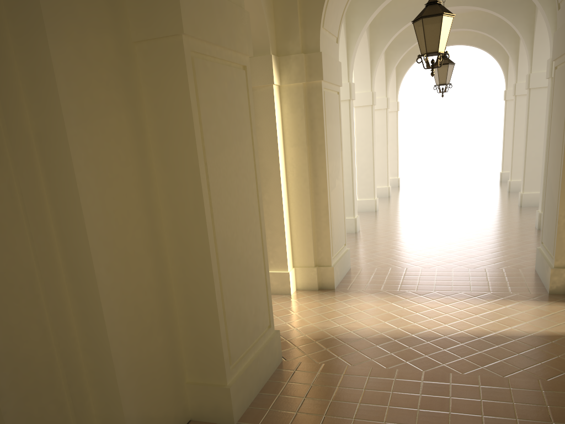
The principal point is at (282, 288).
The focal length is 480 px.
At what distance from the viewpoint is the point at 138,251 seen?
4.14m

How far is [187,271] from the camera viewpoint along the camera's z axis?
455 cm

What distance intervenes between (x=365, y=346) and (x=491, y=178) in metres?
21.3

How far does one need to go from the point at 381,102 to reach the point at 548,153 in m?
12.4

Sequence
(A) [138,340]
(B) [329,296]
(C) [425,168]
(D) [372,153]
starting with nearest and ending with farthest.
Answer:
(A) [138,340]
(B) [329,296]
(D) [372,153]
(C) [425,168]

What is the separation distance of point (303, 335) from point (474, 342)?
230cm

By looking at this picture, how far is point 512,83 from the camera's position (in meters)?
21.2

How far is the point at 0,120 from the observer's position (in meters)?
3.24

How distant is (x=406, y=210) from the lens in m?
16.9

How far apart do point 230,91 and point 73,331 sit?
2698 mm

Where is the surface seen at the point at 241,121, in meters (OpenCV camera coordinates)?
(-0.42, -1.73, 4.99)

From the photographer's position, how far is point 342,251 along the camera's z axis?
9707 mm

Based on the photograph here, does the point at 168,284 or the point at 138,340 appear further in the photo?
the point at 168,284

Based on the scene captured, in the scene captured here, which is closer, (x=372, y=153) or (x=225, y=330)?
(x=225, y=330)

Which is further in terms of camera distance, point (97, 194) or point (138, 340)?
point (138, 340)

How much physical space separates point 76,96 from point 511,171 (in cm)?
1894

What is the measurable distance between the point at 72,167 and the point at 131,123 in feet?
2.69

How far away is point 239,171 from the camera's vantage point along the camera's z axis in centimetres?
496

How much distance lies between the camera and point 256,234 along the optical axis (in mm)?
5426

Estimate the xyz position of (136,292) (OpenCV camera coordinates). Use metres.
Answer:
(-1.24, 0.03, 4.12)

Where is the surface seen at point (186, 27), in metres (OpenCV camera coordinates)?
(-0.77, -2.09, 3.88)

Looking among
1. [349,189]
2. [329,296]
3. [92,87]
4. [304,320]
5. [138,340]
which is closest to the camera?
[92,87]

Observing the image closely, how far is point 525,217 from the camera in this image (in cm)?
1395
